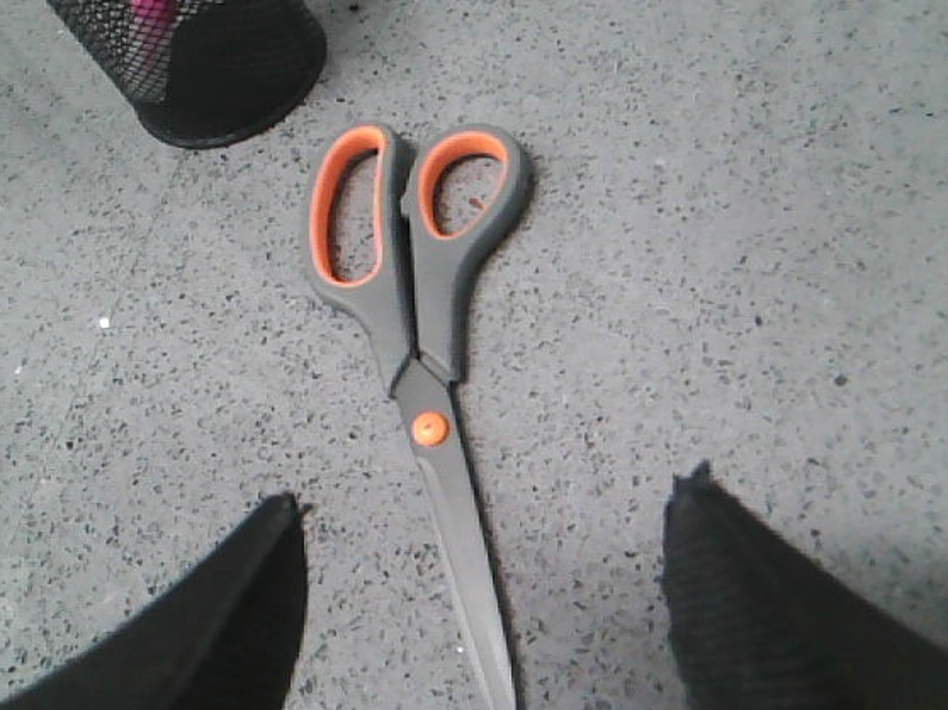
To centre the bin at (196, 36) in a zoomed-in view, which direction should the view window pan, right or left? Left.
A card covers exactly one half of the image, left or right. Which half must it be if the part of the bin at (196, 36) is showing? Right.
